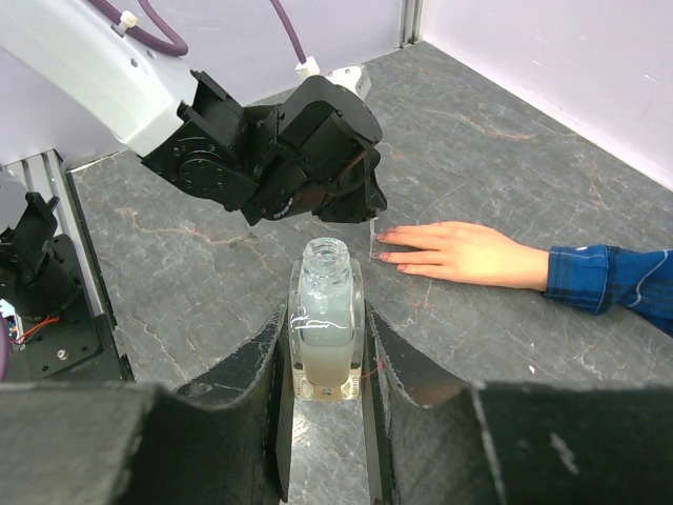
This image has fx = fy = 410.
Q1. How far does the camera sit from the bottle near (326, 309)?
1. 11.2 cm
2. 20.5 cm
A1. 1.

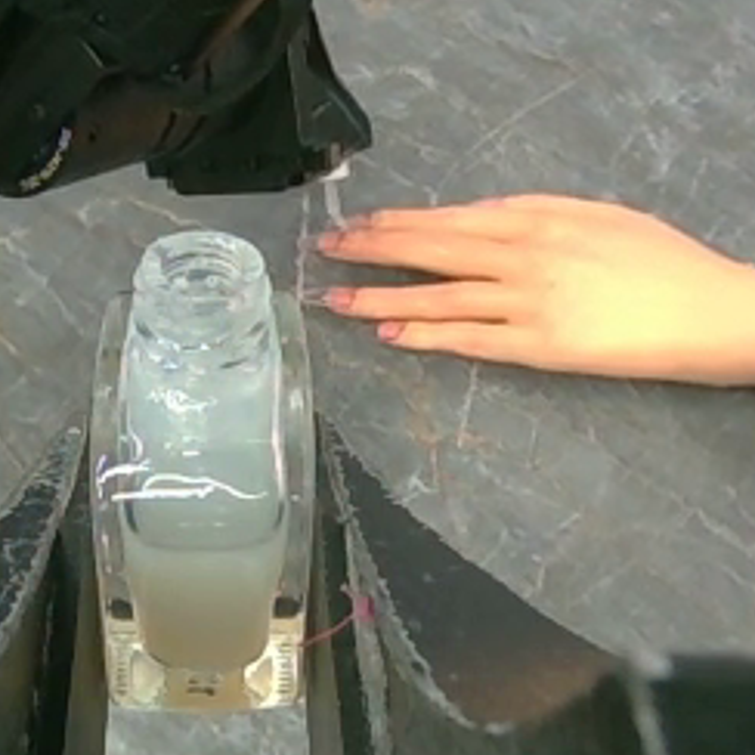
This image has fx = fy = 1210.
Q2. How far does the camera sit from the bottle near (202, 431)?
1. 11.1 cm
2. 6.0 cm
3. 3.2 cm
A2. 1.

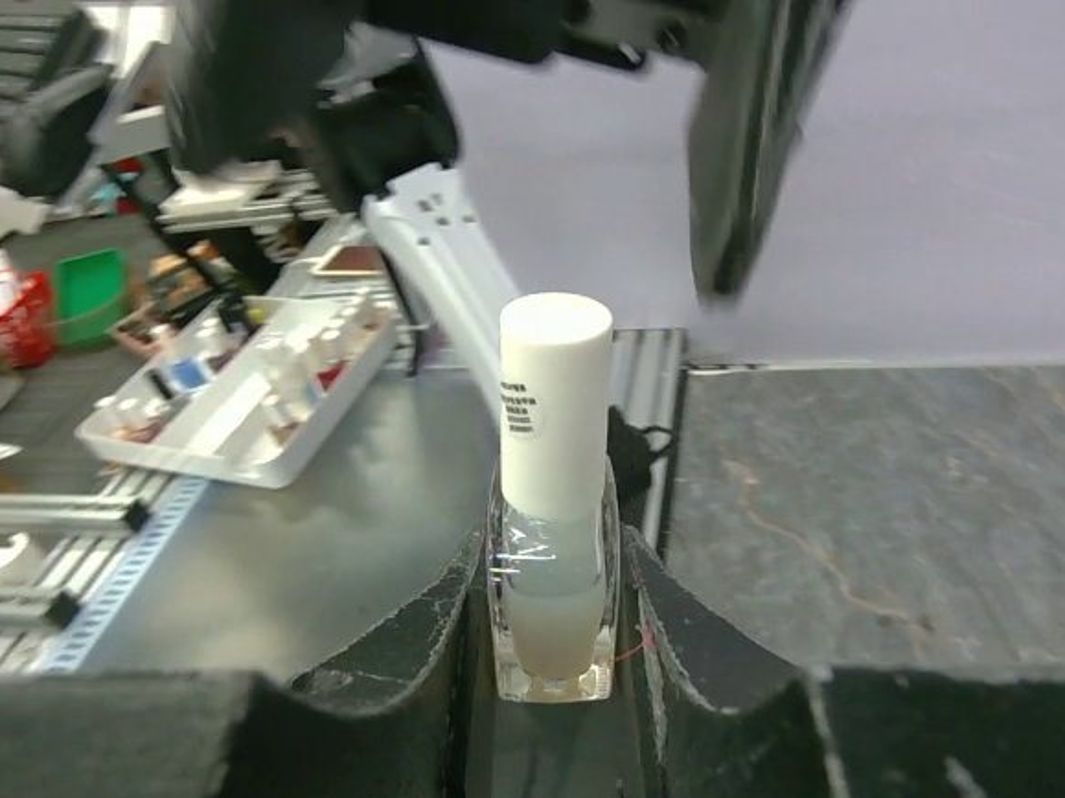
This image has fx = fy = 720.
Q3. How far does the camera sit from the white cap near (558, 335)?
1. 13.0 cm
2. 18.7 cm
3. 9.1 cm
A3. 3.

